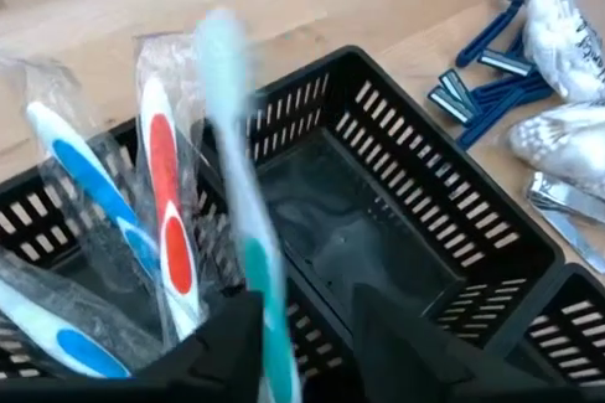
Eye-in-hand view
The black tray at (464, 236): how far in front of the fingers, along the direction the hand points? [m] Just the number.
0.109
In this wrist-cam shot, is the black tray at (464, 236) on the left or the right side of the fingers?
right
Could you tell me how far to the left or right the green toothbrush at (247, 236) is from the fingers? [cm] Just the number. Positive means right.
-1.8
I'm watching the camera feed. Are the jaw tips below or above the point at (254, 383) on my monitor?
above
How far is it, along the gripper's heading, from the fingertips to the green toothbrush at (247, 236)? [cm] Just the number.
4.8
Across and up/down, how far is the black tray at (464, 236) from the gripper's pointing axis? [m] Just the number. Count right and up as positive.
(0.097, -0.025)
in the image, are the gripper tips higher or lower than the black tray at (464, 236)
lower
